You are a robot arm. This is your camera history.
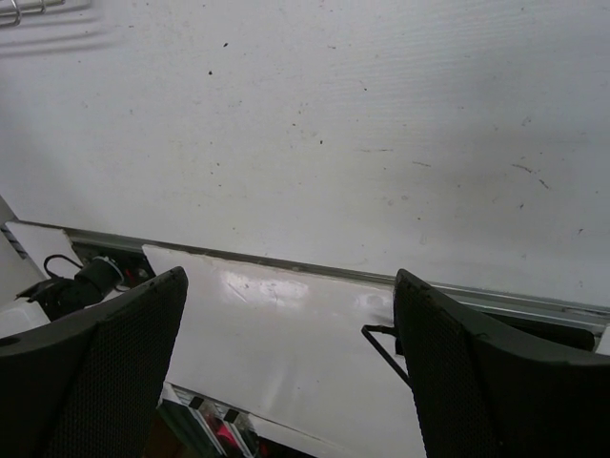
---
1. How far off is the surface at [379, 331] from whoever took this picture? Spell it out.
Forty-six centimetres.
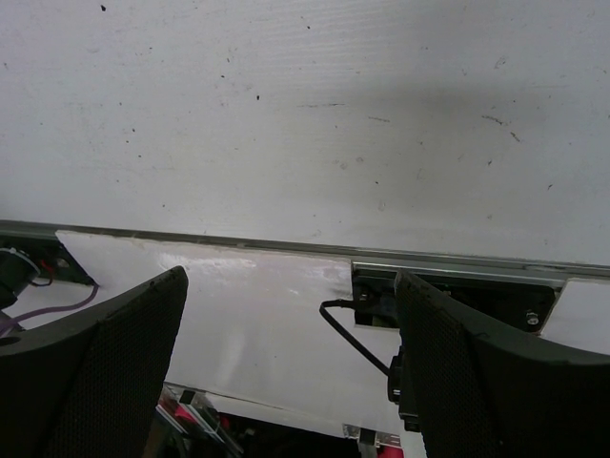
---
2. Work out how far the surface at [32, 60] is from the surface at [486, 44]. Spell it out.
Thirty-seven centimetres.
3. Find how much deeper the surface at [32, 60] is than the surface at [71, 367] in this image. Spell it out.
Twenty-five centimetres.
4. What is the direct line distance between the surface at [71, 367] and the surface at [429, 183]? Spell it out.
Twenty-nine centimetres.
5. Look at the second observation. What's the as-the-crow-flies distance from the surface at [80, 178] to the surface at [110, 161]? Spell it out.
Six centimetres.
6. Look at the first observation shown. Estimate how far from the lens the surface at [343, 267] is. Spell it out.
Forty-five centimetres.
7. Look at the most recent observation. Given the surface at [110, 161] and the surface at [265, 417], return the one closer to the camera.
The surface at [110, 161].
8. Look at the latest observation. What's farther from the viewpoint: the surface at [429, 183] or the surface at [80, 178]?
The surface at [80, 178].
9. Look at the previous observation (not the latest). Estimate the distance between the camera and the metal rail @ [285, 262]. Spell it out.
Forty-nine centimetres.
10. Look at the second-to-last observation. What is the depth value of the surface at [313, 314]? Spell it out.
Fifty-three centimetres.
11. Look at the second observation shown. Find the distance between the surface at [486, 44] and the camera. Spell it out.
Twenty-three centimetres.
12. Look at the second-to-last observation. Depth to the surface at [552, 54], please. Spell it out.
Twenty-five centimetres.
